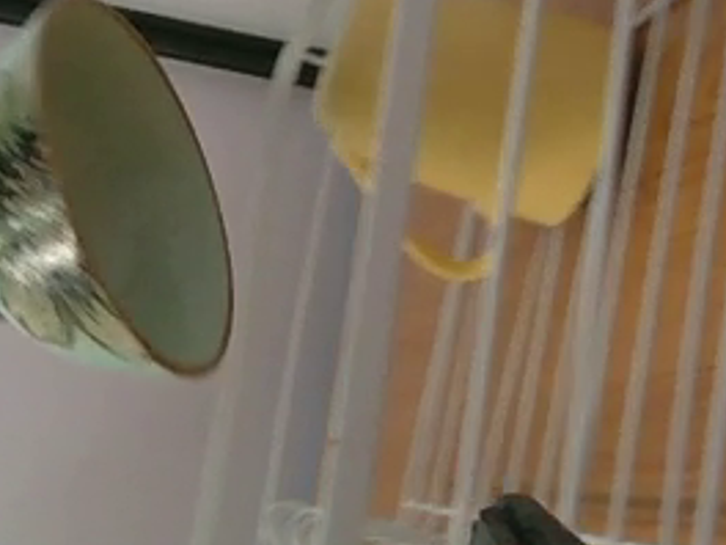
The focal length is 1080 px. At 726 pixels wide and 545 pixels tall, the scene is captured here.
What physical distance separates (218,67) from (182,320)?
0.64 m

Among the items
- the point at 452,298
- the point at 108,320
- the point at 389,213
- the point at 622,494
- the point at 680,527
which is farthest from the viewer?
the point at 452,298

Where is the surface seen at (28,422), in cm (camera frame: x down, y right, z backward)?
(12.5, -27.6, -87.5)

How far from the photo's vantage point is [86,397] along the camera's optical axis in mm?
888

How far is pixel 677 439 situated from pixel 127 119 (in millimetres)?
191

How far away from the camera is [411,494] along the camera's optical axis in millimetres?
592

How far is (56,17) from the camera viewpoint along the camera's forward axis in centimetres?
29.3

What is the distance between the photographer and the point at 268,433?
91.6cm

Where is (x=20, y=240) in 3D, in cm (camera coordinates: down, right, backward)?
(-0.8, -9.3, -28.3)

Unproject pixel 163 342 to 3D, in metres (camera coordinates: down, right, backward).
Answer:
(0.020, -0.058, -0.310)

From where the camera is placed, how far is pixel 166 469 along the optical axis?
89.4 centimetres

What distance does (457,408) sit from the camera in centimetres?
54.6

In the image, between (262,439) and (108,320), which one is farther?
(262,439)

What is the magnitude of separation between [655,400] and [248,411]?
580mm

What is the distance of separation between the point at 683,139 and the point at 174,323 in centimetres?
18.0

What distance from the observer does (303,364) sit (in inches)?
36.28

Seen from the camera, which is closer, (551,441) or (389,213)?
(389,213)

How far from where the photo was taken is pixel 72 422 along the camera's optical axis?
88.3cm

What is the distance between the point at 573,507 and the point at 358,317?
16.2cm

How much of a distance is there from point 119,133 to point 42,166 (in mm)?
56

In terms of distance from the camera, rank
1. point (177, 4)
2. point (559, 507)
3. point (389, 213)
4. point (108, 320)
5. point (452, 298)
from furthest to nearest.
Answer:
1. point (177, 4)
2. point (452, 298)
3. point (559, 507)
4. point (108, 320)
5. point (389, 213)

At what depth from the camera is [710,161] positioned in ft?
1.15

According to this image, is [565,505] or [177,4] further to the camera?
[177,4]
